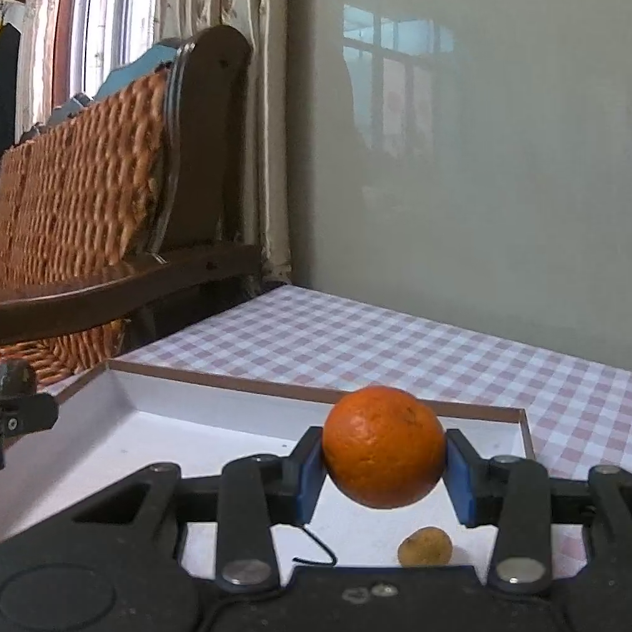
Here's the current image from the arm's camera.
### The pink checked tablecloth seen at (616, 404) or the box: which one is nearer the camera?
The box.

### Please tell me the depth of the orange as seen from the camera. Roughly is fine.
11 cm.

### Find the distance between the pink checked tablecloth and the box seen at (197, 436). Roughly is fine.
35 cm.

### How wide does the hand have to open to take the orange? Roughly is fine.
3 cm.

